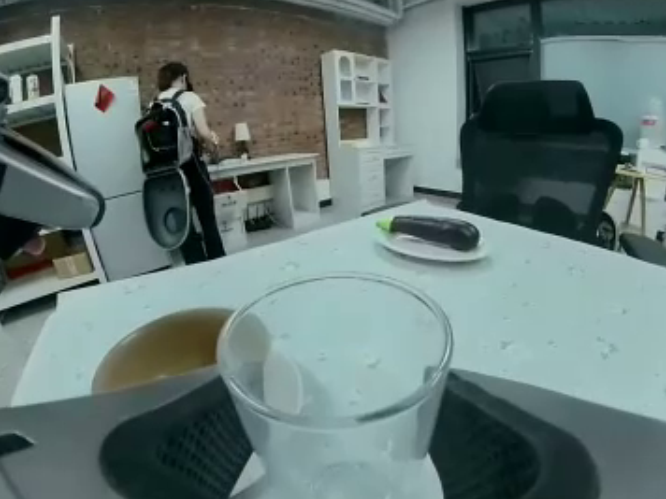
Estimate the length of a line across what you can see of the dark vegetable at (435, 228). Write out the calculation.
Actual size ≈ 13.6 cm
Edge pixels: (393, 218), (480, 240)
Apparent size = √((480 - 393)² + (240 - 218)²) = 90 px
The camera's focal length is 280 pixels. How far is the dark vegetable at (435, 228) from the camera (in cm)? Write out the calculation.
Depth = focal length × actual size / apparent size = 280 × 13.6 / 90 = 42.3 cm
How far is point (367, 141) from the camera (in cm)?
374.9
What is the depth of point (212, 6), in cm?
227.9
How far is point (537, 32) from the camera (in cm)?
250.0
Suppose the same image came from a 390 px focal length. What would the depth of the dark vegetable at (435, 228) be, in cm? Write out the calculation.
Depth = focal length × actual size / apparent size = 390 × 13.6 / 90 = 58.9 cm
